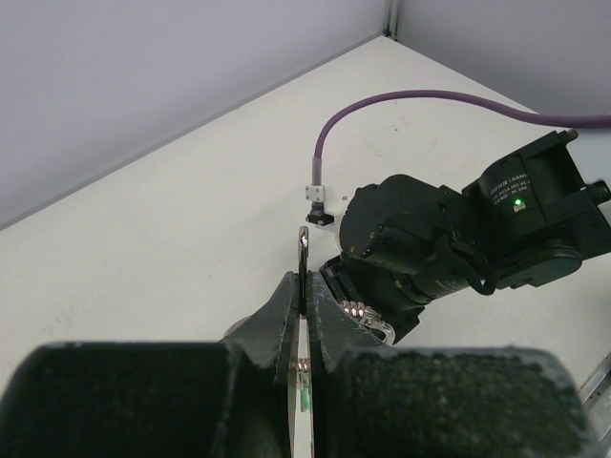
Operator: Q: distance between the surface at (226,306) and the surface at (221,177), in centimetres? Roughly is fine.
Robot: approx. 24 centimetres
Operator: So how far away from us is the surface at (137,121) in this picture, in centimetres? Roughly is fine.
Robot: approx. 67 centimetres
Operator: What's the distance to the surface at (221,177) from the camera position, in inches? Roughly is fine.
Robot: approx. 25 inches
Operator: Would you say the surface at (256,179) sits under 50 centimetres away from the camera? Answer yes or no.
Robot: no
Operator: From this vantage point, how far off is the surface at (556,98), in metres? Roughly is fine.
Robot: approx. 0.69 metres
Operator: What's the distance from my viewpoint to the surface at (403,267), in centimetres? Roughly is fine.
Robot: approx. 27 centimetres
